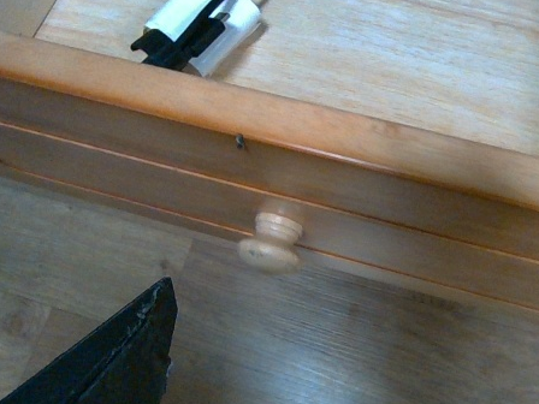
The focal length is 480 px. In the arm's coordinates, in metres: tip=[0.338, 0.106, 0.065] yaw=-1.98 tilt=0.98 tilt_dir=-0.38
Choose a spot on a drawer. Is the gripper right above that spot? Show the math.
Drawer: pixel (443, 159)
Where the gripper would land: (345, 390)
Offset right in the picture: about 0.021 m
Offset up in the picture: about 0.032 m
Picture right, in the arm's axes = (cos(yaw), sin(yaw)) = (cos(-1.98), sin(-1.98)) = (-0.398, -0.917)
Picture up, in the arm's axes = (-sin(yaw), cos(yaw)) = (0.917, -0.398)
Move = offset right * picture right + offset up * picture up = 0.021 * (-0.398, -0.917) + 0.032 * (0.917, -0.398) = (0.021, -0.032) m
Goal = tip + move = (0.338, 0.106) + (0.021, -0.032) = (0.359, 0.074) m
Length of the move = sqrt(0.021^2 + (-0.032)^2) = 0.038 m
Lined up (within 0.02 m)? 0.038 >= 0.02, so no
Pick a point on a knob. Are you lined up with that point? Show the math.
Knob: pixel (270, 241)
Where the gripper would land: (345, 390)
Offset right in the picture: about -0.029 m
Offset up in the picture: about 0.031 m
Picture right, in the arm's axes = (cos(yaw), sin(yaw)) = (cos(-1.98), sin(-1.98)) = (-0.398, -0.917)
Picture up, in the arm's axes = (-sin(yaw), cos(yaw)) = (0.917, -0.398)
Move = offset right * picture right + offset up * picture up = -0.029 * (-0.398, -0.917) + 0.031 * (0.917, -0.398) = (0.040, 0.014) m
Goal = tip + move = (0.338, 0.106) + (0.040, 0.014) = (0.378, 0.120) m
Length of the move = sqrt(0.040^2 + 0.014^2) = 0.042 m
Lined up (within 0.02 m)? 0.042 >= 0.02, so no
